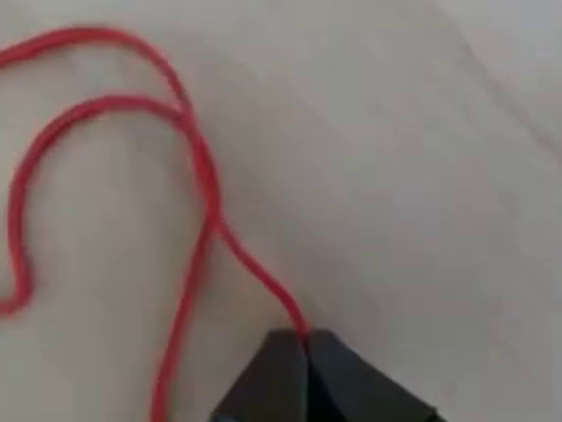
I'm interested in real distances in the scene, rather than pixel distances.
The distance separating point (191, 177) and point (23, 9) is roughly 3.7 centimetres.
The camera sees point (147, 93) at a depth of 10.6 centimetres.
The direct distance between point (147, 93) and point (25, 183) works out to 2.5 centimetres.
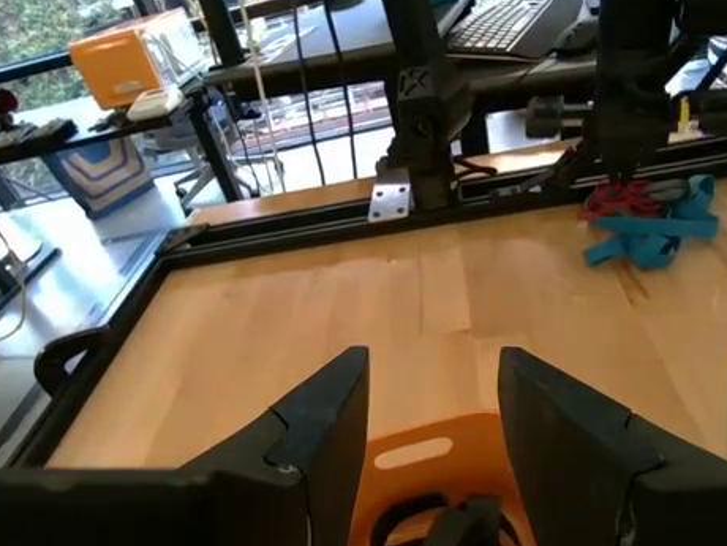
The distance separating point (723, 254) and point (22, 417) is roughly 222.1 centimetres.
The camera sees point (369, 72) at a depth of 86.5 centimetres.
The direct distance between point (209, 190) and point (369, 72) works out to 244.9 centimetres.
